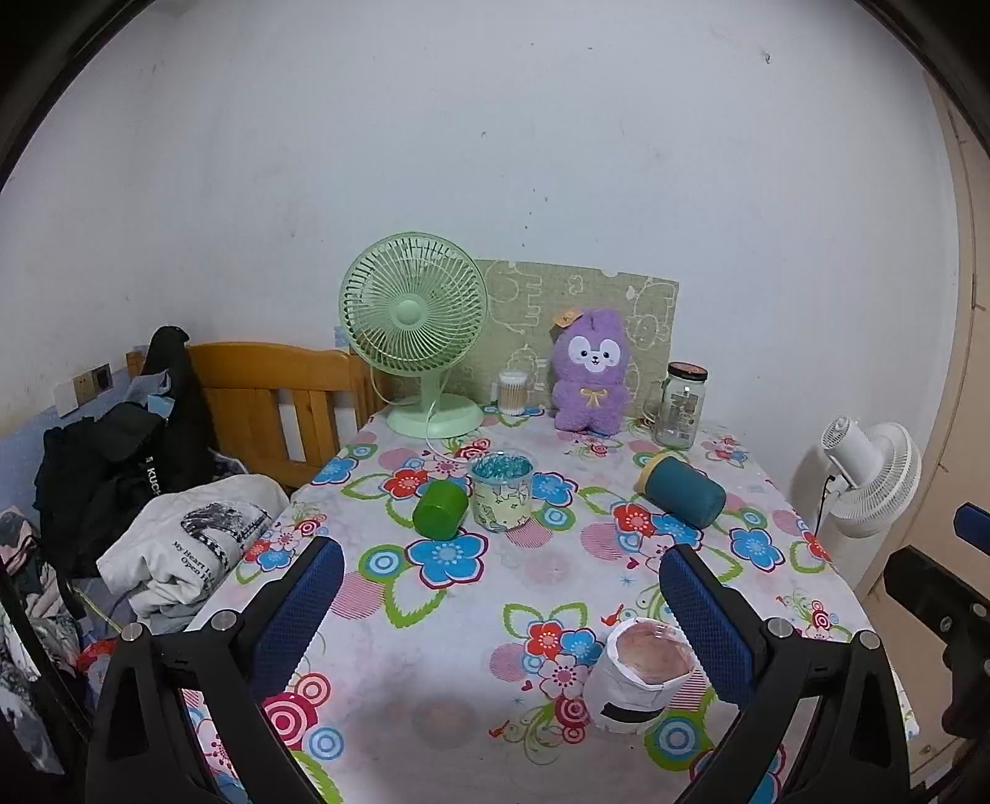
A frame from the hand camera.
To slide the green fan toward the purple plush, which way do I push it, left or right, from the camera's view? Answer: Right
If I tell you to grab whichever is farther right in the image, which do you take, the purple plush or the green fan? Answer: The purple plush
